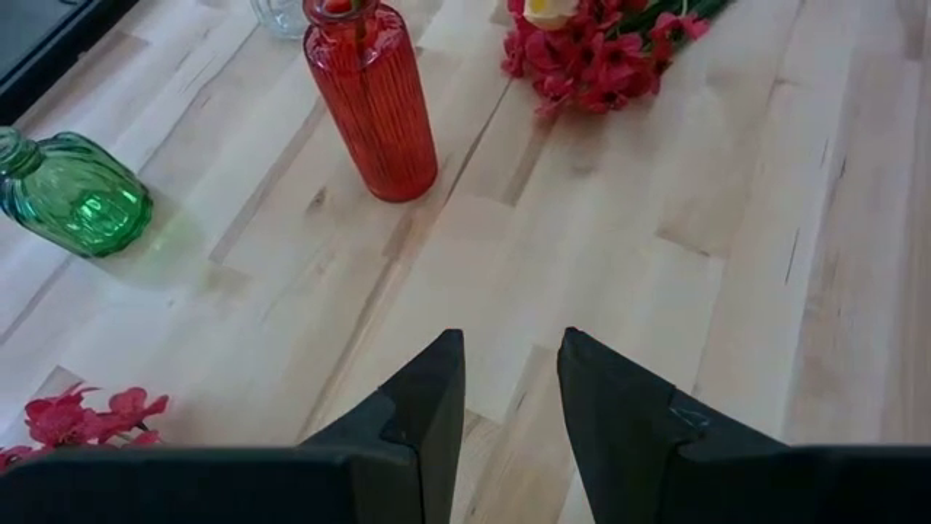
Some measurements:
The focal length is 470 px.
How far is the red vase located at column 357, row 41 from the end effector fingertips in cm?

It measures 17.4 cm.

